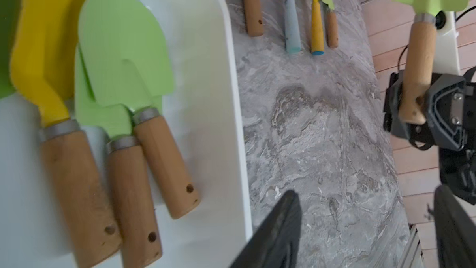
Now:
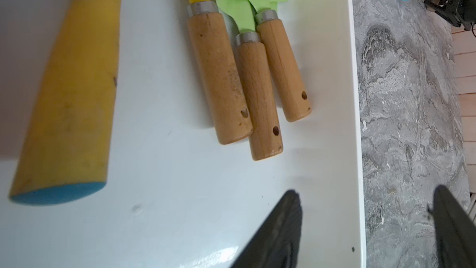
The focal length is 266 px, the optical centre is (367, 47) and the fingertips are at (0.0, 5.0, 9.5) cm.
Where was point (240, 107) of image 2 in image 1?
[104, 225]
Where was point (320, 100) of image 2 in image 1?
[209, 188]
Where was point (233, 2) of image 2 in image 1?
[102, 110]
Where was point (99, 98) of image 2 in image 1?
out of view
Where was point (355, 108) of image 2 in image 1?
[244, 190]
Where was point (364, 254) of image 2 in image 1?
out of view
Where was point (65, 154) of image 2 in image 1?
out of view
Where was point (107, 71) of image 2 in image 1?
out of view
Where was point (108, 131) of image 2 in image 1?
out of view
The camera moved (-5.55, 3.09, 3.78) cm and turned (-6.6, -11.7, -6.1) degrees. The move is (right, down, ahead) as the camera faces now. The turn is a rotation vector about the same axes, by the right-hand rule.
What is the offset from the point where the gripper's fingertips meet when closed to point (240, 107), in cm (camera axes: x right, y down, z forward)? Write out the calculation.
Same point in image 1: (104, 225)
Lens distortion: small
Corrected for the turn = (104, 225) rotated by (6.6, 11.7, 6.1) degrees = (193, 141)
Parallax in x = 193 - 240 = -47 px
Pixels from centre = 193 - 367 = -174 px
Depth = (focal length · move right - pixels from centre · move ahead) / parallax = (266 · (-5.55) - (-174) · 3.78) / (-47) = (-1476.3 - (-657.72)) / (-47) = -818.58 / (-47) = 17.4 cm
Right of the camera ≈ -8.4 cm
Down from the camera ≈ 3.7 cm
From the fingertips = (right, down, depth) - fingertips = (-8.4, 3.7, 17.4) - (0.0, 5.0, 9.5) = (-8.4, -1.3, 7.9) cm
Between the fingers? no
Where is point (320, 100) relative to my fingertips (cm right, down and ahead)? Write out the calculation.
Same point in image 1: (209, 188)
Lens distortion: small
Corrected for the turn = (209, 188) rotated by (6.6, 11.7, 6.1) degrees = (270, 128)
Parallax in x = 270 - 320 = -50 px
Pixels from centre = 270 - 367 = -97 px
Depth = (focal length · move right - pixels from centre · move ahead) / parallax = (266 · (-5.55) - (-97) · 3.78) / (-50) = (-1476.3 - (-366.66)) / (-50) = -1109.64 / (-50) = 22.2 cm
Right of the camera ≈ -3.9 cm
Down from the camera ≈ 4.1 cm
From the fingertips = (right, down, depth) - fingertips = (-3.9, 4.1, 22.2) - (0.0, 5.0, 9.5) = (-3.9, -0.9, 12.7) cm
Between the fingers? no
